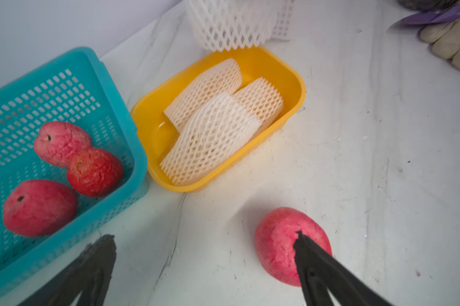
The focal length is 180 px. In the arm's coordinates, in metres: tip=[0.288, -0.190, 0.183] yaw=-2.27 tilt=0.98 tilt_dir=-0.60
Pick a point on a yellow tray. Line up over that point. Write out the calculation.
Yellow tray: at (258, 63)
Going straight down, the gripper lands at: (226, 247)
Gap right in the image ≈ 0.073 m
Gap up in the image ≈ 0.257 m
Image right, in the arm's axes = (cos(yaw), sin(yaw)) = (cos(-2.27), sin(-2.27)) = (-0.644, -0.765)
Image up, in the arm's axes = (-sin(yaw), cos(yaw)) = (0.765, -0.644)
Move = gap right × image right + gap up × image up = 0.073 × (-0.644, -0.765) + 0.257 × (0.765, -0.644) = (0.150, -0.221) m
Goal = tip + move = (0.288, -0.190) + (0.150, -0.221) = (0.438, -0.411) m
Distance to move = √(0.150² + (-0.221)²) = 0.267 m
Lined up before moving (within 0.02 m)? 0.267 ≥ 0.02, so no
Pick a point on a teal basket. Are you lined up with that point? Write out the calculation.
Teal basket: at (69, 91)
Going straight down, the gripper lands at: (226, 247)
Gap right in the image ≈ -0.255 m
Gap up in the image ≈ 0.224 m
Image right, in the arm's axes = (cos(yaw), sin(yaw)) = (cos(-2.27), sin(-2.27)) = (-0.644, -0.765)
Image up, in the arm's axes = (-sin(yaw), cos(yaw)) = (0.765, -0.644)
Move = gap right × image right + gap up × image up = -0.255 × (-0.644, -0.765) + 0.224 × (0.765, -0.644) = (0.336, 0.051) m
Goal = tip + move = (0.288, -0.190) + (0.336, 0.051) = (0.624, -0.139) m
Distance to move = √(0.336² + 0.051²) = 0.340 m
Lined up (within 0.02 m)? 0.340 ≥ 0.02, so no
